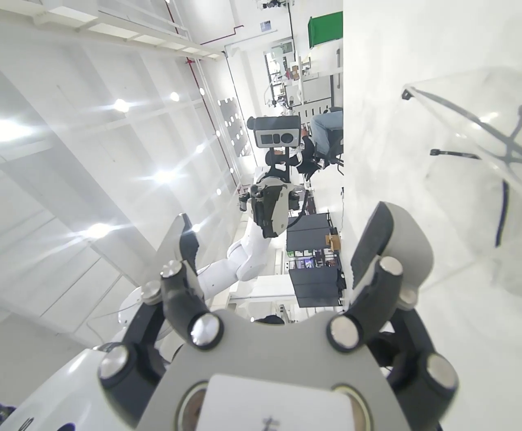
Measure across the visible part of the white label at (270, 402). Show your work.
Real size: about 3.6 cm
Edge pixels: (204, 402), (350, 402)
Size in pixels = 350 - 204 = 146 px
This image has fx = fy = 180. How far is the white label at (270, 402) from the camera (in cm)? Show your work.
Distance = focal length * real size / size in pixels = 180 * 3.6 / 146 = 4.4 cm
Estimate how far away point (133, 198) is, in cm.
410.1
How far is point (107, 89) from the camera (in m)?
3.781
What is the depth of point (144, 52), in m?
4.474
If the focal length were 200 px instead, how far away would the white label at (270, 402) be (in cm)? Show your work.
Distance = focal length * real size / size in pixels = 200 * 3.6 / 146 = 4.9 cm
